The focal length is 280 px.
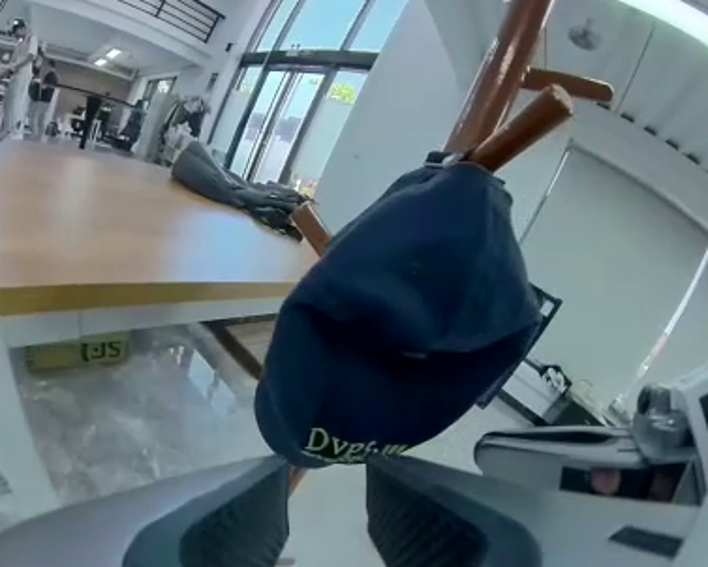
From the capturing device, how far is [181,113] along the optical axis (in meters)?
4.601

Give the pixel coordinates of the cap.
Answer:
[408, 312]

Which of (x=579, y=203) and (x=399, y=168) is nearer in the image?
(x=579, y=203)

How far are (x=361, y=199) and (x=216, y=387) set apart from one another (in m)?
2.695

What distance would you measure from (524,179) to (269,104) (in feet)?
13.612

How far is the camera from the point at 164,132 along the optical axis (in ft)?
15.433

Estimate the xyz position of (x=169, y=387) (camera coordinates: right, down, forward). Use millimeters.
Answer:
(-782, 434, 1010)

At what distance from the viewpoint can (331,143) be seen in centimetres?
385.3

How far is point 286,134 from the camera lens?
424.0 cm

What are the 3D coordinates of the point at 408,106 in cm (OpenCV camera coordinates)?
(62.8, -200.0, 295.8)

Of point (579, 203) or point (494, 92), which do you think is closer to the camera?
point (494, 92)

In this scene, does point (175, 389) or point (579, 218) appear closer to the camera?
point (175, 389)

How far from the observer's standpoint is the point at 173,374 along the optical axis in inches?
42.49

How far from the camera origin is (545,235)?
2.572 m

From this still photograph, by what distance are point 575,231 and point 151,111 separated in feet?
26.077

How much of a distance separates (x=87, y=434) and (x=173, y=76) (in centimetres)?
774.1

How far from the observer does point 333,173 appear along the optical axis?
344.2cm

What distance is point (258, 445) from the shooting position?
983mm
